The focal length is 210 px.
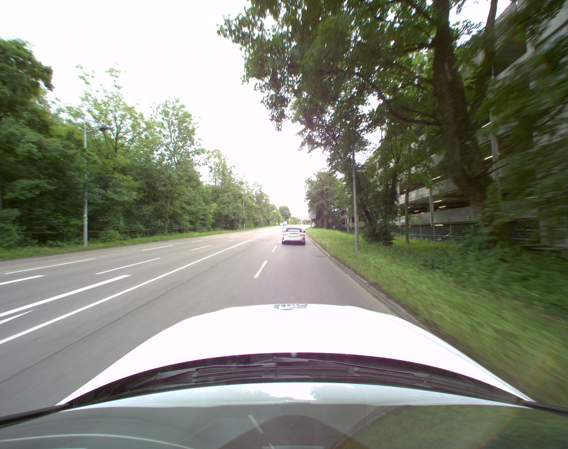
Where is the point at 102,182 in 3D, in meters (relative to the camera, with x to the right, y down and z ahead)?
(-16.11, -3.44, 18.45)

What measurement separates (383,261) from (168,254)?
1023cm

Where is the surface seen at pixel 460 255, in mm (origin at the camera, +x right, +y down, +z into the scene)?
(4732, 865, 5815)

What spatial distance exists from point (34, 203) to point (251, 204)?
44.1m

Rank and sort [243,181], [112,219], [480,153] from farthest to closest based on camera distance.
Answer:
[243,181], [112,219], [480,153]

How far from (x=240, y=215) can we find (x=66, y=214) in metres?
32.6

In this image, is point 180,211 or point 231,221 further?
point 231,221

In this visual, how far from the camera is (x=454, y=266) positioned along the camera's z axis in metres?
5.08

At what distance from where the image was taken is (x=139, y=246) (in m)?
15.7

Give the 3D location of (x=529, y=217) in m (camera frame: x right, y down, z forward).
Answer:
(4.27, -0.11, 3.76)

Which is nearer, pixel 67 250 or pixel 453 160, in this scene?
pixel 453 160

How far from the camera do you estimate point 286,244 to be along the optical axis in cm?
1655

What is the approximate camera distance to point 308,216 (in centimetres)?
5261

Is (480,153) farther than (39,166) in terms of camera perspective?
No

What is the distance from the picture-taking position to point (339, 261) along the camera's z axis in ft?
27.8

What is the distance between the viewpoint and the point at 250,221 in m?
61.9

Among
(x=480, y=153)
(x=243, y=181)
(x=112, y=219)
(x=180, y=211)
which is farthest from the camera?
(x=243, y=181)

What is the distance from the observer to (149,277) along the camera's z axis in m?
6.37

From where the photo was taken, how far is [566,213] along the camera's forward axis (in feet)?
11.3

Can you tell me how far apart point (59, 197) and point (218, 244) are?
9.97 m

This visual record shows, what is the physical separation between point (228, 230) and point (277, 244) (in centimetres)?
2985

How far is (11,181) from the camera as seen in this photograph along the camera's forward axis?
12098mm

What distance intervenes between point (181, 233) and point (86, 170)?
1513 cm
